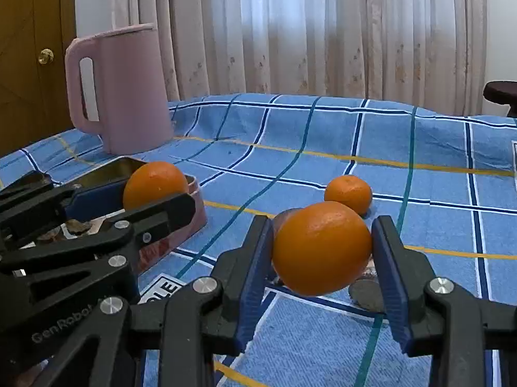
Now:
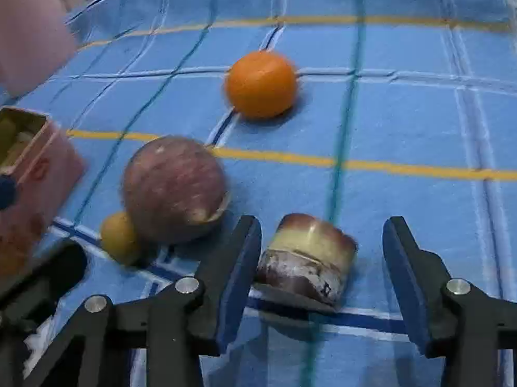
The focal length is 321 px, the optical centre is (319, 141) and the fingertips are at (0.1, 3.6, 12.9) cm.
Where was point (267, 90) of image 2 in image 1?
[353, 200]
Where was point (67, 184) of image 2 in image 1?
[194, 227]
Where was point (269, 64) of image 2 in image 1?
[355, 185]
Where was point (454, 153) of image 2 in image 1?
[464, 244]
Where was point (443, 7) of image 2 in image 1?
[469, 158]
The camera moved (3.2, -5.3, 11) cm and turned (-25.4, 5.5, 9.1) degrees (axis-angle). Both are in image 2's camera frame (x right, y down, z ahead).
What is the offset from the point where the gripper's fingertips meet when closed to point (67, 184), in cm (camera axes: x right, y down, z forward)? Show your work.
Match in image 1: (194, 227)
Lens distortion: too large to triangulate
Depth by eye ≈ 17.0 cm
Right of the camera ≈ -17.5 cm
Down from the camera ≈ 3.0 cm
From the fingertips = (right, down, depth) - fingertips = (-17.5, 3.0, 17.0) - (0.1, 3.6, 12.9) = (-17.6, -0.6, 4.1) cm
Between the fingers? no
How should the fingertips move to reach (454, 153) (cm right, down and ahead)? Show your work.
Match in image 1: (464, 244)
Lens distortion: too large to triangulate
Depth by eye ≈ 16.1 cm
Right of the camera ≈ 7.2 cm
Down from the camera ≈ 0.7 cm
From the fingertips = (right, down, depth) - fingertips = (7.2, 0.7, 16.1) - (0.1, 3.6, 12.9) = (7.1, -2.9, 3.2) cm
Between the fingers? no
